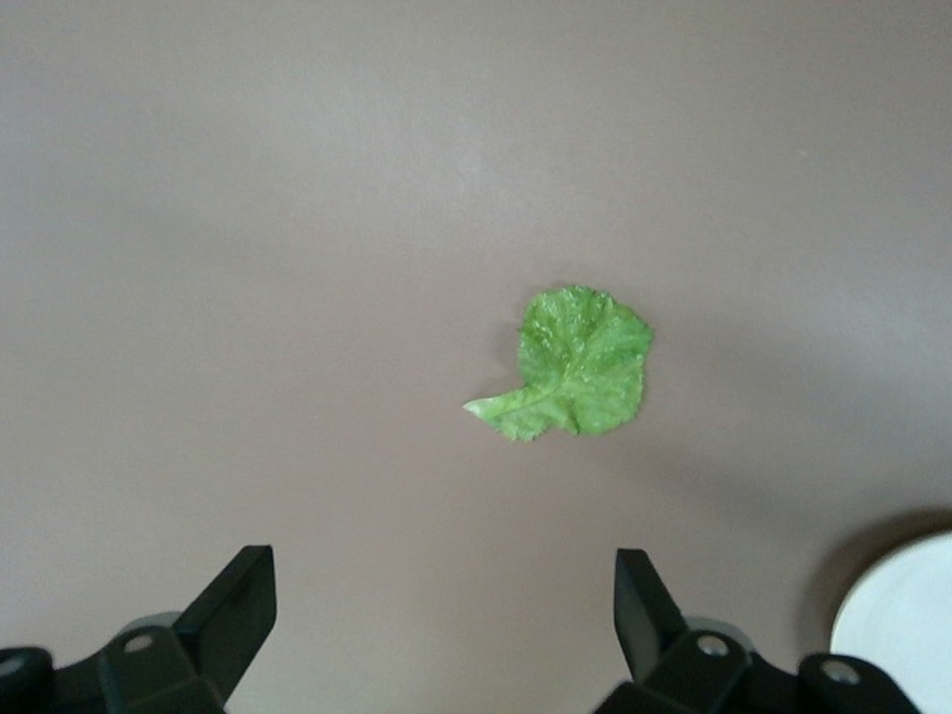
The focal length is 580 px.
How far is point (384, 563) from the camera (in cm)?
57.8
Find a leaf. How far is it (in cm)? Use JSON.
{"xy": [583, 342], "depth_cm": 49.3}
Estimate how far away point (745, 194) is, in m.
0.46
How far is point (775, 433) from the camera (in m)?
0.49
